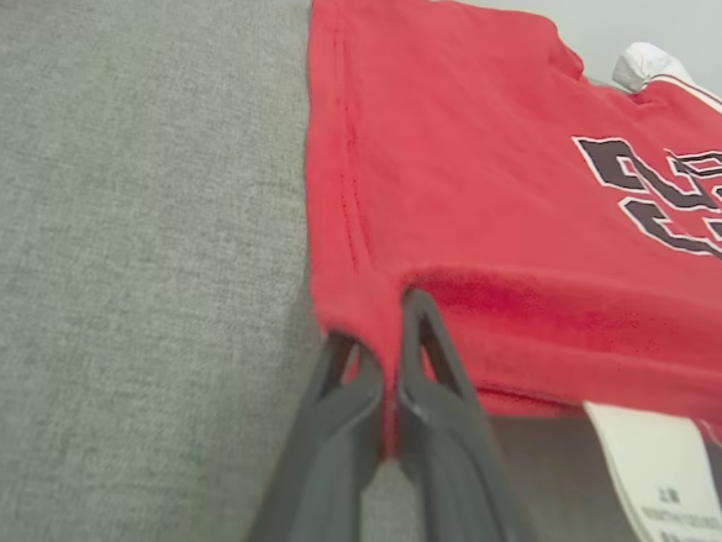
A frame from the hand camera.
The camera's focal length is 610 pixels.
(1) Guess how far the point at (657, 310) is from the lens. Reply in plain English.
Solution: Its depth is about 155 millimeters.
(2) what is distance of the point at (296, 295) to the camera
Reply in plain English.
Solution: About 169 millimeters.
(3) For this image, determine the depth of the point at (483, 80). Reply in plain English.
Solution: Close to 297 millimeters.
